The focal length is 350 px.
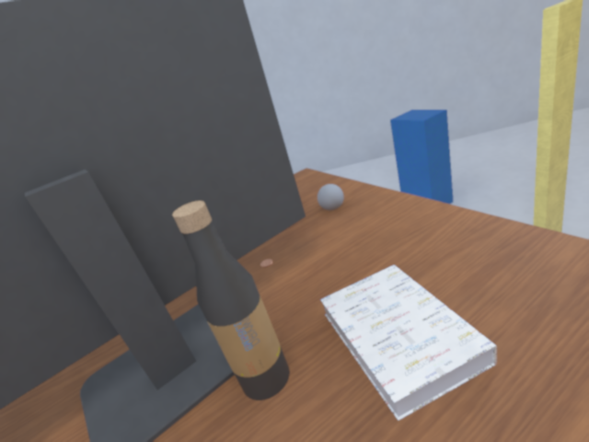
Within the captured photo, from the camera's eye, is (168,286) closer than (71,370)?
Yes

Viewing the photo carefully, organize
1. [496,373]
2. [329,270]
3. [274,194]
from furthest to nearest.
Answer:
[329,270]
[274,194]
[496,373]

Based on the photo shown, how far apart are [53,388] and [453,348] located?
1.771 ft

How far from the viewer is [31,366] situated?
363mm

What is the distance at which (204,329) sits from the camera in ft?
1.659

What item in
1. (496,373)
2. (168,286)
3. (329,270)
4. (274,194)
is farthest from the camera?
(329,270)

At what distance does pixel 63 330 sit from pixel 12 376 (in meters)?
0.060

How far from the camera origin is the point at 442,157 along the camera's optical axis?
87.94 inches

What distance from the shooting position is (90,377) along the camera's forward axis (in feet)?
1.581

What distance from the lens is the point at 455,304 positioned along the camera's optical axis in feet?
1.422

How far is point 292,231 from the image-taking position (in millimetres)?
718

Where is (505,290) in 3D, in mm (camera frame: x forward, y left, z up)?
(431, -263, -87)

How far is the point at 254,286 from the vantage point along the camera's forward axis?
13.83 inches

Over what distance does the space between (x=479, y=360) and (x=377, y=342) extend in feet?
0.327

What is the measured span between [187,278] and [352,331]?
22.0cm

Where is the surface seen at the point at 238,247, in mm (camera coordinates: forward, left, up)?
(488, 79, -37)

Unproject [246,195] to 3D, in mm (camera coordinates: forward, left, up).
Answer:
(478, 67, 35)

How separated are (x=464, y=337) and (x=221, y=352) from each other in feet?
0.965

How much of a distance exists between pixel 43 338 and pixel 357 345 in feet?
1.100

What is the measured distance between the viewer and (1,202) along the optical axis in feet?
1.052

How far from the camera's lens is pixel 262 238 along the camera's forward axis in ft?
1.673

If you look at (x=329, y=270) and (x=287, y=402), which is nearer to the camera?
(x=287, y=402)
